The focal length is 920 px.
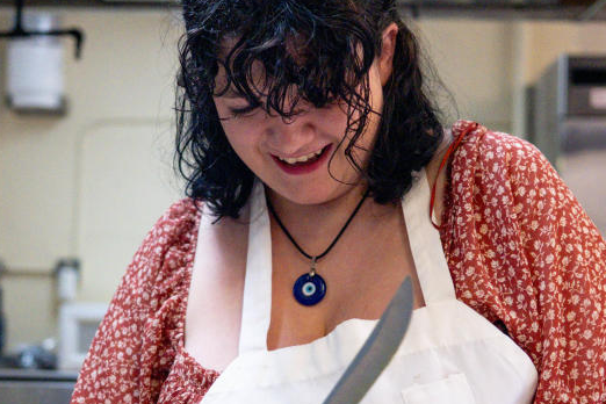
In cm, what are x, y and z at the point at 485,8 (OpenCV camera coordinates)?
(51, -54, 260)

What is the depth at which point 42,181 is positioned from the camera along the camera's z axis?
459cm

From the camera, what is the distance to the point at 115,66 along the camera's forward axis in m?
4.61

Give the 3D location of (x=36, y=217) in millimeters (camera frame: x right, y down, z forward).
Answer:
(-1320, 79, 4583)

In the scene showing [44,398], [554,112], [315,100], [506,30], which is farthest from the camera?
[506,30]

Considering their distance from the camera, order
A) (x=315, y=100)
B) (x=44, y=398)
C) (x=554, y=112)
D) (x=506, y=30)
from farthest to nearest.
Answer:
(x=506, y=30) > (x=554, y=112) > (x=44, y=398) > (x=315, y=100)

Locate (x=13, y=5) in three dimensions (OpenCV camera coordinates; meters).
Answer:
(-0.82, -0.56, 2.66)

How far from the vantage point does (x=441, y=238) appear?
90 cm

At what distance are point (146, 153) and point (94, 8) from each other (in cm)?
194

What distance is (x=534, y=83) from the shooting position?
14.1ft

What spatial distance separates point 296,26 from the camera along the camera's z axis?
77cm

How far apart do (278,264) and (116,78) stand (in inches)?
150

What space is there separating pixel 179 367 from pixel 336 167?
0.80 feet

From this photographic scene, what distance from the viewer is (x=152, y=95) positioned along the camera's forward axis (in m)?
4.58

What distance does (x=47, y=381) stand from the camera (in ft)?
4.99

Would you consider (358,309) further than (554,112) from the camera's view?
No

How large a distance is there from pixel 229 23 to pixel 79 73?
3.99 m

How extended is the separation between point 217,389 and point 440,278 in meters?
0.23

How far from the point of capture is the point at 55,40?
439 cm

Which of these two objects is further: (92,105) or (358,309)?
(92,105)

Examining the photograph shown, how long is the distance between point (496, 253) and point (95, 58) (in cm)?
401

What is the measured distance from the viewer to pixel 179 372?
0.88m

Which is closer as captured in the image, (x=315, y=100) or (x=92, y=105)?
(x=315, y=100)
